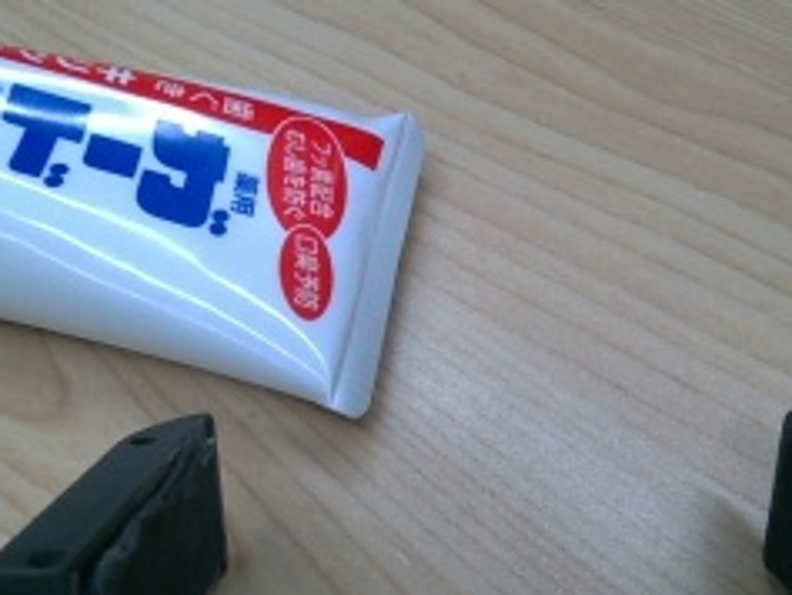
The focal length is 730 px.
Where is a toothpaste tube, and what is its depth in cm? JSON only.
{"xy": [135, 208], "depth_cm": 10.6}
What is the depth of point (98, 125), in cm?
11.0
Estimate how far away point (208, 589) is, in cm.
9.3
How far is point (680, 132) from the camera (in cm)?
14.7
